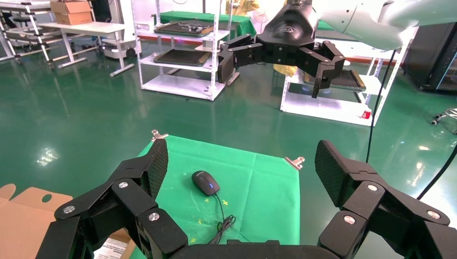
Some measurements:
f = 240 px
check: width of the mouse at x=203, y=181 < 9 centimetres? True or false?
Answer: True
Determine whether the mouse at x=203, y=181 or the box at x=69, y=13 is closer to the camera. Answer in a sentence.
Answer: Weighing the mouse at x=203, y=181 against the box at x=69, y=13 for camera distance, the nearer is the mouse.
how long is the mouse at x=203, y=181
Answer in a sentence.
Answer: The estimated length of the mouse at x=203, y=181 is 0.086 metres.
